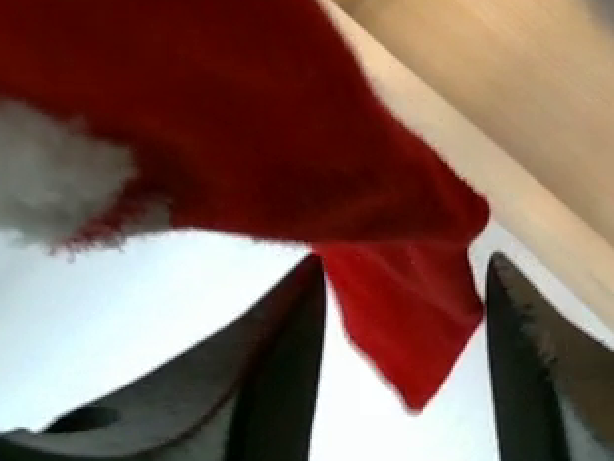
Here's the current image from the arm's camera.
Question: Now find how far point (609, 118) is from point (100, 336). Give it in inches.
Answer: 11.8 in

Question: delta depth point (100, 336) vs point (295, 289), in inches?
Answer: 12.6 in

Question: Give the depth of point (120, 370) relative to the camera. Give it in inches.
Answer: 17.3 in

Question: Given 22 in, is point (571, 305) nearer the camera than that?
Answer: yes

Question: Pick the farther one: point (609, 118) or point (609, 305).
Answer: point (609, 118)

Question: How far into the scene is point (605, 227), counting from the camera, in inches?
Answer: 14.3 in

